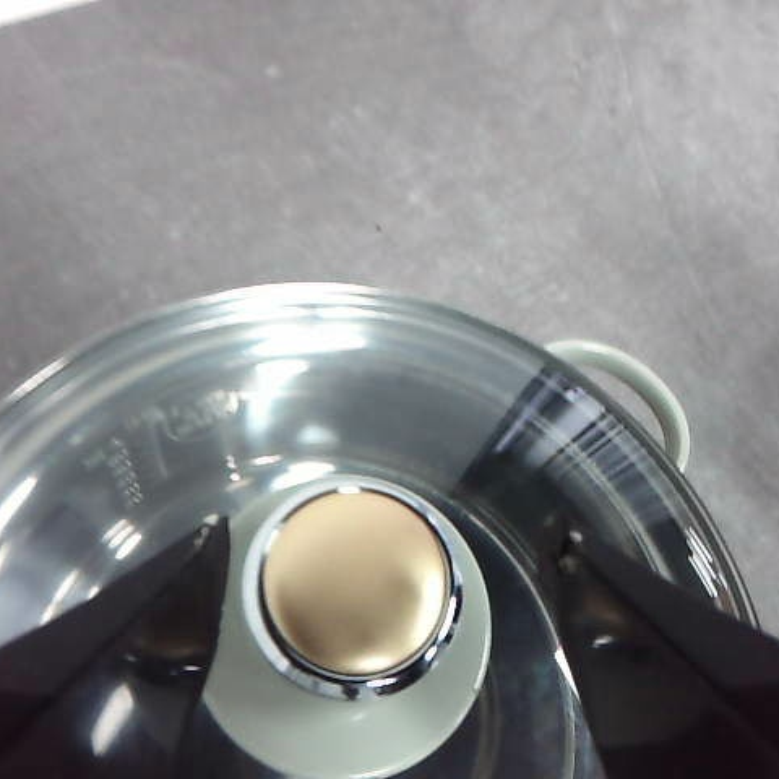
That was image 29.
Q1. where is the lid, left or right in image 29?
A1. left

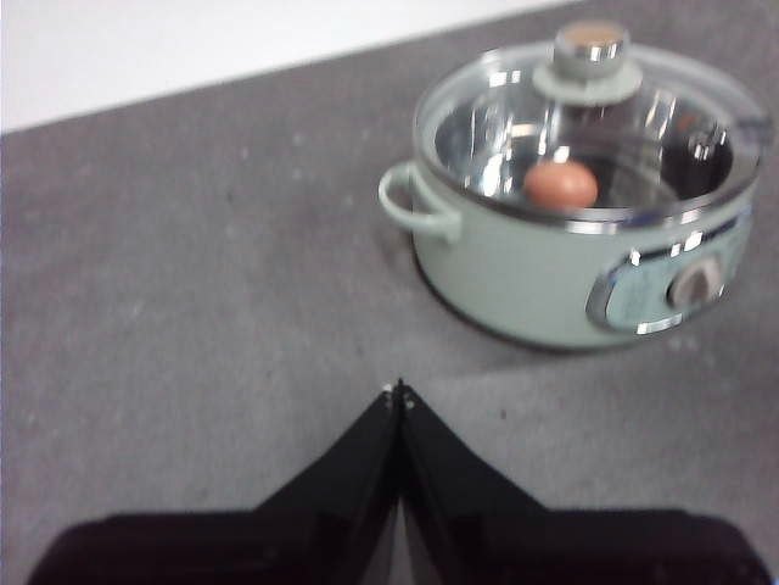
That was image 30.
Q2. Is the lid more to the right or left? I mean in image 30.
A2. right

